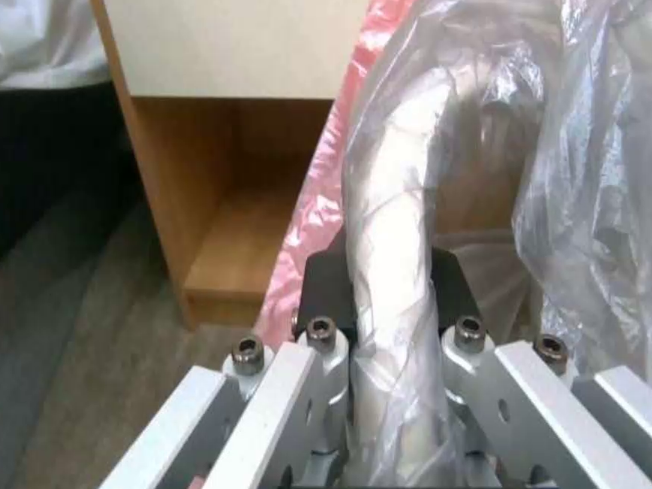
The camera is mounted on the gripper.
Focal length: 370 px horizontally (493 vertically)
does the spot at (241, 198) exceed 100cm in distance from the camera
No.
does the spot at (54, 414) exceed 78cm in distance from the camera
No.
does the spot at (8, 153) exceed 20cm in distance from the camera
Yes.
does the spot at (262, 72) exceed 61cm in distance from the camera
No.
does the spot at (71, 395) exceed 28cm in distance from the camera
Yes.
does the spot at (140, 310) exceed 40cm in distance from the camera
Yes.
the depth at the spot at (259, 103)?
70.2cm.
